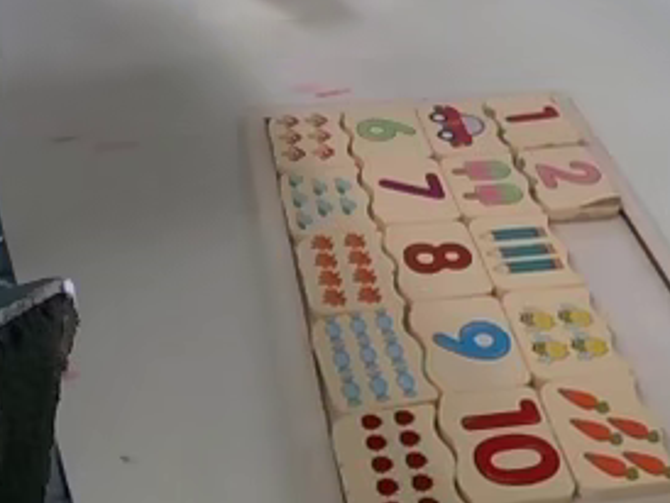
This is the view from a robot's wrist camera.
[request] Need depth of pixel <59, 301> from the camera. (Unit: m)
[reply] about 0.099 metres
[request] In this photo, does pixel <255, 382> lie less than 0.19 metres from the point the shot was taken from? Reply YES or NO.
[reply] NO
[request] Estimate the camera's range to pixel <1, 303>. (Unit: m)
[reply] about 0.088 metres
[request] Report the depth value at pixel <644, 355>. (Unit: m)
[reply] about 0.270 metres
